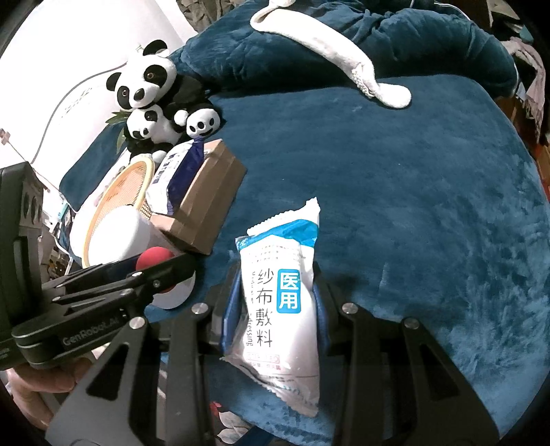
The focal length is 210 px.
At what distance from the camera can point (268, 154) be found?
38.3 centimetres

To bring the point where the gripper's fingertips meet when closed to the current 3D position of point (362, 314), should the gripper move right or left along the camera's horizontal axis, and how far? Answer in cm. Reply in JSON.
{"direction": "right", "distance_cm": 3.4}

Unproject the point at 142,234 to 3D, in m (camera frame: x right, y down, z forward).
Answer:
(-0.144, 0.018, 0.204)

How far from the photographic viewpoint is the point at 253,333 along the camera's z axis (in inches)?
3.03

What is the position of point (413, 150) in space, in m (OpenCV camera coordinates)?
(0.219, -0.105, 0.261)

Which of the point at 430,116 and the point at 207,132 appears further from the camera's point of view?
the point at 207,132

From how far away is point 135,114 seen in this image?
44.1cm

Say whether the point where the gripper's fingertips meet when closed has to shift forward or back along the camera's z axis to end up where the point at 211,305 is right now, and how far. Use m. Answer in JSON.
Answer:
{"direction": "back", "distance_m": 0.050}

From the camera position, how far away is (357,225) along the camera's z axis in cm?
23.6

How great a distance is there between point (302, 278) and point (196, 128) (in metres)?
0.537

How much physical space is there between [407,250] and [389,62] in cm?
47.8

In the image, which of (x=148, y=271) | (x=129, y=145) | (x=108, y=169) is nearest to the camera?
(x=148, y=271)

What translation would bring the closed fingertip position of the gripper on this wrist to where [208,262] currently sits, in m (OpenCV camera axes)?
(-0.094, 0.029, 0.170)

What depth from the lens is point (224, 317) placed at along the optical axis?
72 mm

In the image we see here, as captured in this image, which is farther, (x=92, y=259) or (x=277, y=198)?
(x=277, y=198)

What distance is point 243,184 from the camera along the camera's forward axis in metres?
0.361

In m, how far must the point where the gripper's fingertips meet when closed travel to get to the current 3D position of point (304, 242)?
0.039

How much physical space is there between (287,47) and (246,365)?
22.45 inches

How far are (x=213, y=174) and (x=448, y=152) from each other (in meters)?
0.374

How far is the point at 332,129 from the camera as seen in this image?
1.165 feet

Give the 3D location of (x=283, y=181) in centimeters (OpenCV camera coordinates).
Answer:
(1.8, -5.8, 32.6)

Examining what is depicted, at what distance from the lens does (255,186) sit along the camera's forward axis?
346mm

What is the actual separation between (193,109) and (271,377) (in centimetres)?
59.6

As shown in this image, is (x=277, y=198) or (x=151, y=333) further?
(x=277, y=198)

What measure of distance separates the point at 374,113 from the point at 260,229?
36.8cm

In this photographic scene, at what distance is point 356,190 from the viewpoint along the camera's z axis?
10.40 inches

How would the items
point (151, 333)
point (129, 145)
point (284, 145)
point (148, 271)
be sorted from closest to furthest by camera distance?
1. point (151, 333)
2. point (148, 271)
3. point (284, 145)
4. point (129, 145)
